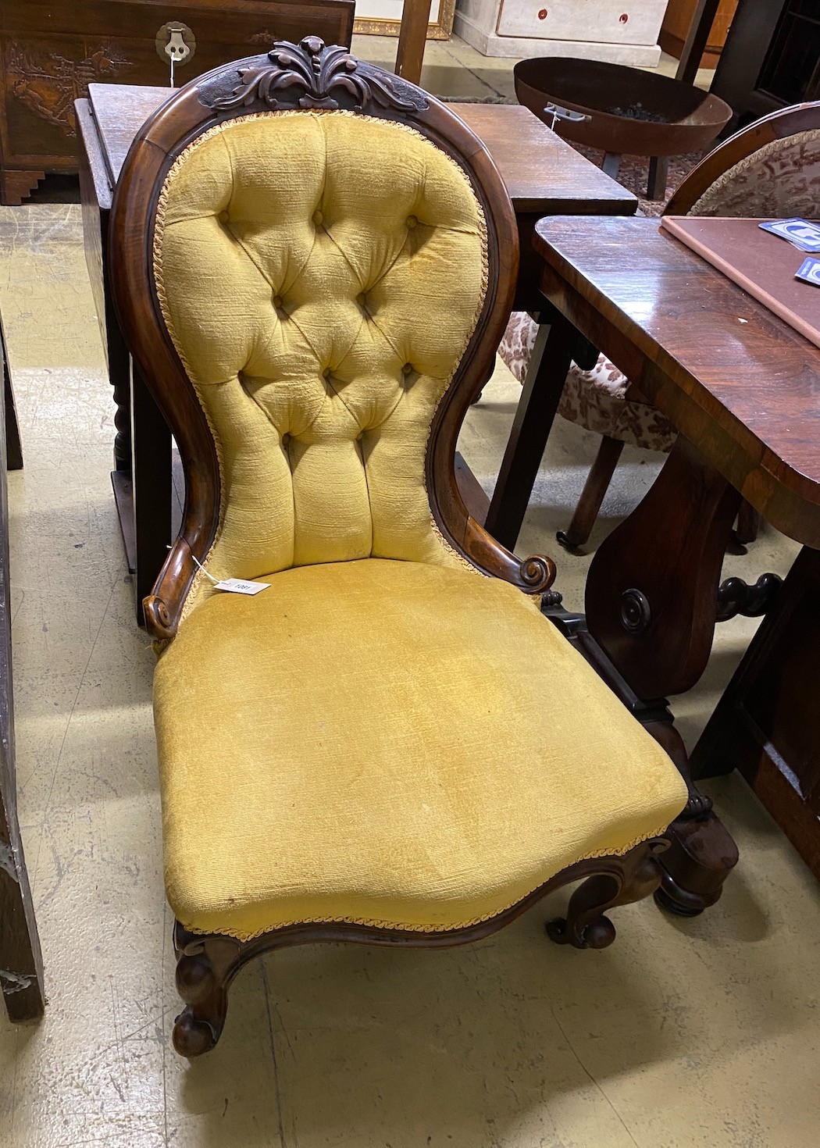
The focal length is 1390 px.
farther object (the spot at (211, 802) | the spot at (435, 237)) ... The spot at (435, 237).
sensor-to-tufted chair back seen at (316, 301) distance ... 157 centimeters.
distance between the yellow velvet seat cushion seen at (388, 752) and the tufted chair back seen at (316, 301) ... 52 centimeters.
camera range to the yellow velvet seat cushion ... 143 centimeters.
